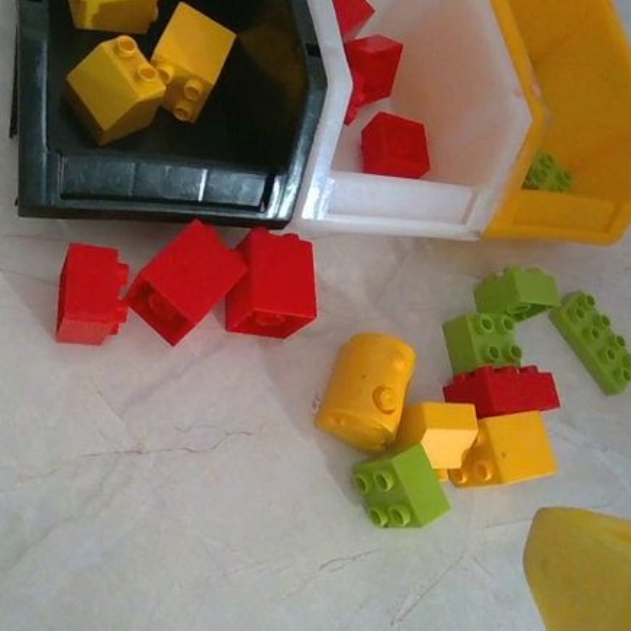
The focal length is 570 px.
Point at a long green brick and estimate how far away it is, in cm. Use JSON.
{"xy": [595, 343], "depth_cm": 35.4}
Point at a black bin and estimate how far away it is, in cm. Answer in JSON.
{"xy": [158, 186], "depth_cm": 23.7}
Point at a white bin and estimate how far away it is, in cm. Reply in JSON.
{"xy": [389, 199], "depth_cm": 28.1}
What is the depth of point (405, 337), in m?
0.311
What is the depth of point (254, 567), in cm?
23.9
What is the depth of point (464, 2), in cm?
30.9
